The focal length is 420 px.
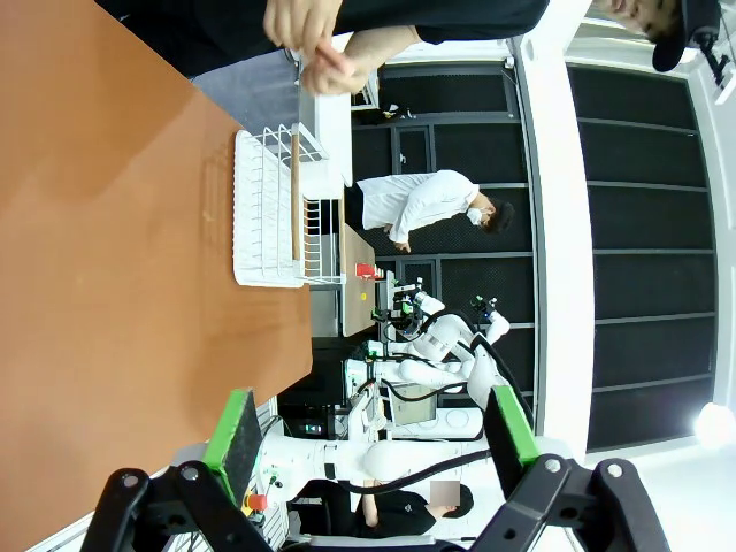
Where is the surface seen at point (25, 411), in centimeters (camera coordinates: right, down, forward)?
(-31.5, 11.9, 28.0)

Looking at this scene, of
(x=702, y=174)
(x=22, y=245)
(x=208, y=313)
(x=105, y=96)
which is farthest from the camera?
(x=702, y=174)

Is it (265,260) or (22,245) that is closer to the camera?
(22,245)

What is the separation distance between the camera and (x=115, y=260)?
1.430ft

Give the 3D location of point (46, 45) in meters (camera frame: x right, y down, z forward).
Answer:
(-0.329, -0.244, 0.285)

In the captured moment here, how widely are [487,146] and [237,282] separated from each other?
486.6 centimetres

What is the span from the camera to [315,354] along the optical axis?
2186 mm

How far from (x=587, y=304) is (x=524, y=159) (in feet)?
6.43

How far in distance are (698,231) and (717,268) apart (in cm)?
52.1

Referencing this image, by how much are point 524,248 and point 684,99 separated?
121.60 inches

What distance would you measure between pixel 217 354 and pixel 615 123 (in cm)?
518.7

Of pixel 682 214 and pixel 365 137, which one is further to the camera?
pixel 365 137

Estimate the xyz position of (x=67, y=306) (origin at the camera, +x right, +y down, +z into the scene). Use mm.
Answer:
(-309, 25, 354)

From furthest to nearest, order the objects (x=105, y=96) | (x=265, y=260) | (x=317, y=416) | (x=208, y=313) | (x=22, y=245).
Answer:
(x=317, y=416) > (x=265, y=260) > (x=208, y=313) > (x=105, y=96) > (x=22, y=245)

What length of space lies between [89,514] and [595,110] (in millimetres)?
5470

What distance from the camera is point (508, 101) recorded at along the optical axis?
4.90 metres

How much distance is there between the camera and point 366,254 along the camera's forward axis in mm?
2752

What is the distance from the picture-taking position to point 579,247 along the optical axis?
426.4 centimetres

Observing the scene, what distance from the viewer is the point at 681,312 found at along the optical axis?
3.97 m

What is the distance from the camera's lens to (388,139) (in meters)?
5.26

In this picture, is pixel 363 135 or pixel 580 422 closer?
pixel 580 422

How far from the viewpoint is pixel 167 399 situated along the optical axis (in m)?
0.52

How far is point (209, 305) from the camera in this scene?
667 millimetres
